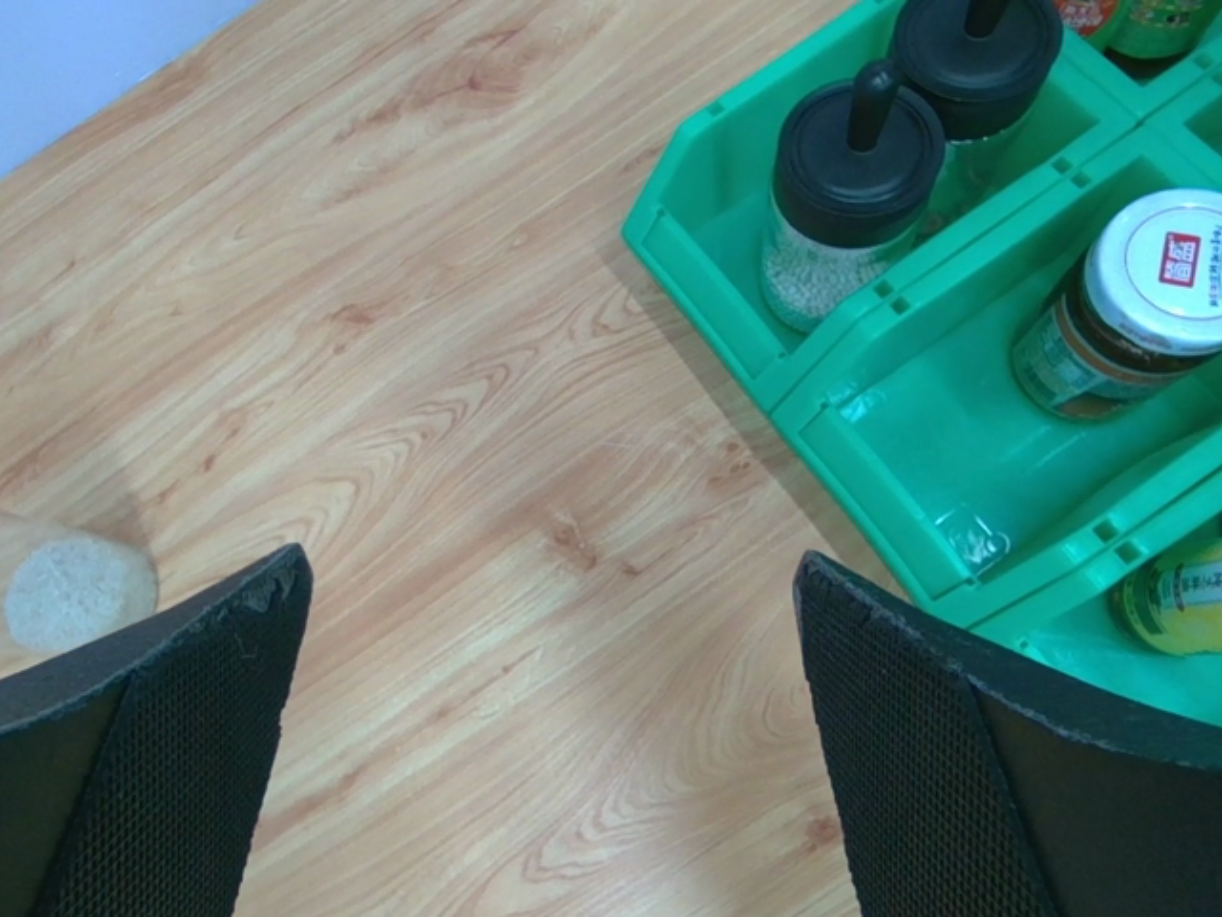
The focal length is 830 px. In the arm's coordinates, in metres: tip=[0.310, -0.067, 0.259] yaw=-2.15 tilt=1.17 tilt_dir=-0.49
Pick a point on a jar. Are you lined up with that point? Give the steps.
Jar: pixel (1171, 287)
Where the gripper would land if it went straight down: (664, 652)
Gap right in the picture ≈ 0.190 m
Gap up in the picture ≈ 0.120 m
Picture right, in the arm's axes = (cos(yaw), sin(yaw)) = (cos(-2.15), sin(-2.15)) = (-0.547, -0.837)
Picture up, in the arm's axes = (-sin(yaw), cos(yaw)) = (0.837, -0.547)
Move = gap right × picture right + gap up × picture up = 0.190 × (-0.547, -0.837) + 0.120 × (0.837, -0.547) = (-0.003, -0.225) m
Goal = tip + move = (0.310, -0.067) + (-0.003, -0.225) = (0.307, -0.292) m
Distance to move = √((-0.003)² + (-0.225)²) = 0.225 m
Lined up (within 0.02 m)? 0.225 ≥ 0.02, so no
